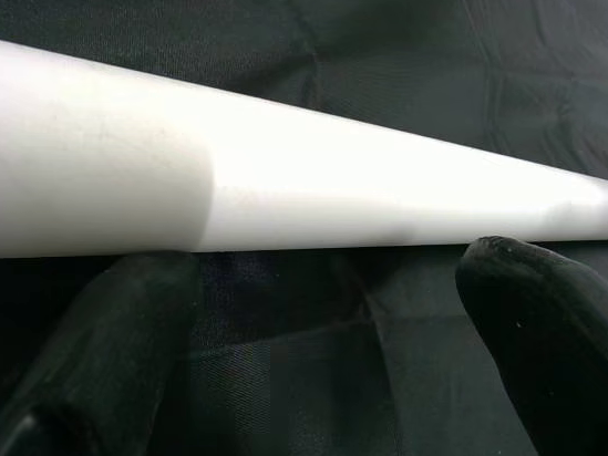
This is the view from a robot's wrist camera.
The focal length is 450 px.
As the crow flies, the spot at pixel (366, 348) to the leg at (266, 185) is 6cm.
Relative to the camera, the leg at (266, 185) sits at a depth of 9cm.
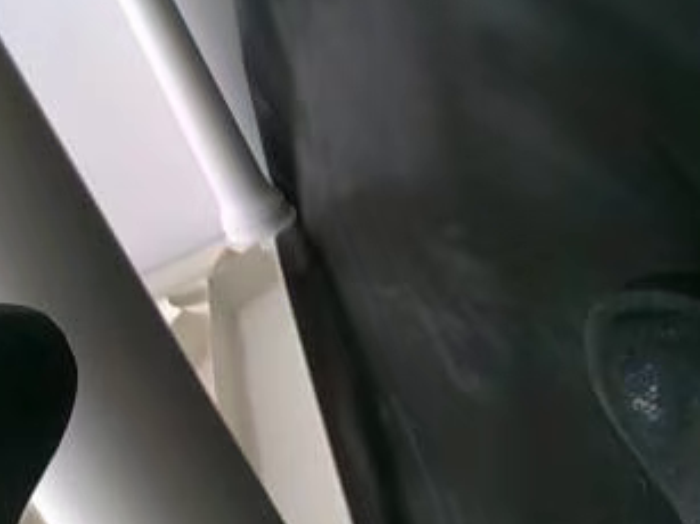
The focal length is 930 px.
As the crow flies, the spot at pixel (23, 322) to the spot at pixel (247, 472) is 6cm.
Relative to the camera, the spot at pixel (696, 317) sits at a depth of 9cm.
